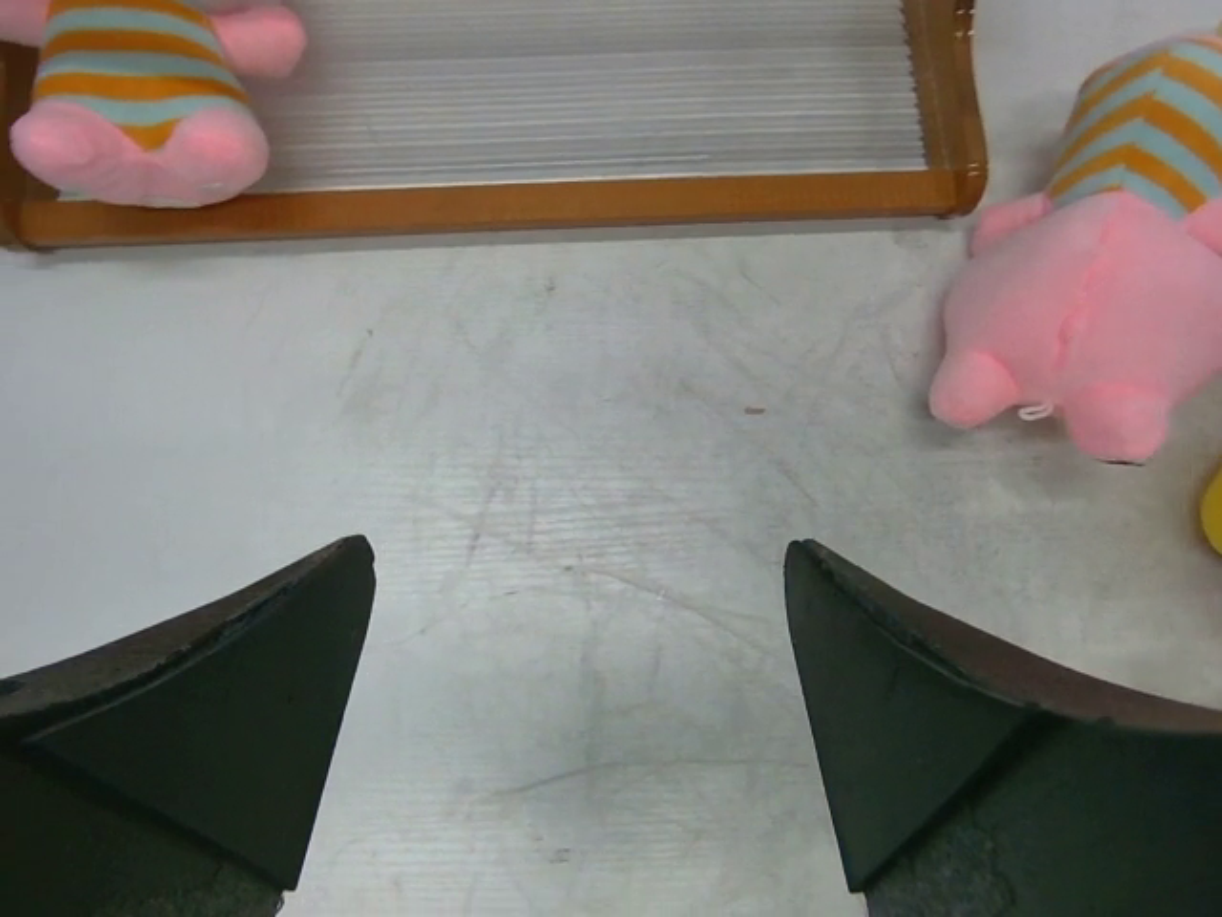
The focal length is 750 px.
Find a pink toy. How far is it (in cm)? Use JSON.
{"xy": [1083, 304], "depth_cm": 31.2}
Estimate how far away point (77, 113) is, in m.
0.300
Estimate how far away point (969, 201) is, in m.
0.378
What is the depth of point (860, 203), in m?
0.382
